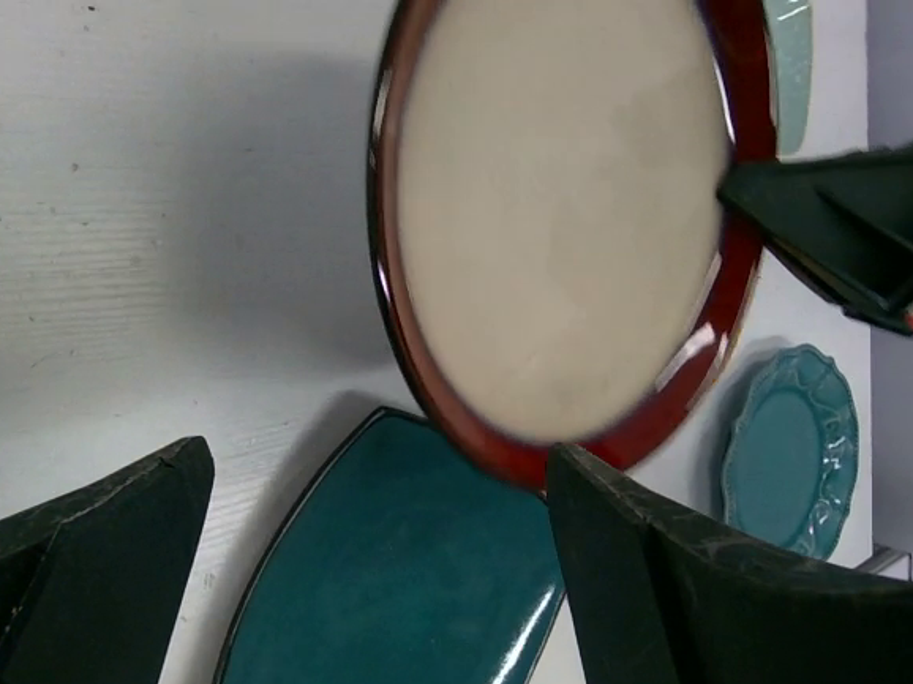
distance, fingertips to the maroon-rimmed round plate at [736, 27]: 0.217 m.
